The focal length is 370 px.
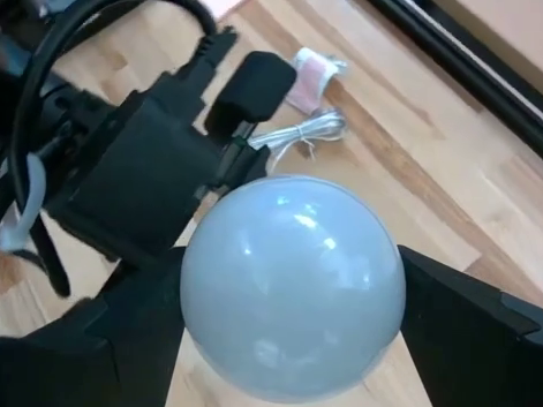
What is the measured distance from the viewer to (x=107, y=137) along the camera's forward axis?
0.388 ft

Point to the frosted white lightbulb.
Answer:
(291, 285)

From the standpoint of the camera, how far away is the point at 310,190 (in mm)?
92

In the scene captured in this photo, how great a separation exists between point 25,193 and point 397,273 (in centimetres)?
11.7

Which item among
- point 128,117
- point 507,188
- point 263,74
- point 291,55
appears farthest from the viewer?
point 291,55

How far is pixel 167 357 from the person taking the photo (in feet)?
0.274

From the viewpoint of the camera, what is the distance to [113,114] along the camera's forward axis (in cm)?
14.6

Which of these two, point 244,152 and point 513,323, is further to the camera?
point 244,152

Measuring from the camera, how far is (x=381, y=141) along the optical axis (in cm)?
42.3

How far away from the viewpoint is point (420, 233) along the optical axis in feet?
1.288

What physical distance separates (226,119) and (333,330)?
130 millimetres

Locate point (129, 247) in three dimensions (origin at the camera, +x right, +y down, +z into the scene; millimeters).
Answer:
(-43, 13, 112)

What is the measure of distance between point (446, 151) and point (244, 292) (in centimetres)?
39.4

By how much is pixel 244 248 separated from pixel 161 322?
0.078ft

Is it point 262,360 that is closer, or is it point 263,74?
point 262,360

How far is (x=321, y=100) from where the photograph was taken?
44.1cm

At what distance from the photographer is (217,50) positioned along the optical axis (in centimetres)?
13.6

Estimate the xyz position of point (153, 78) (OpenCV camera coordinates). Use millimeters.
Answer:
(-148, -157, 467)
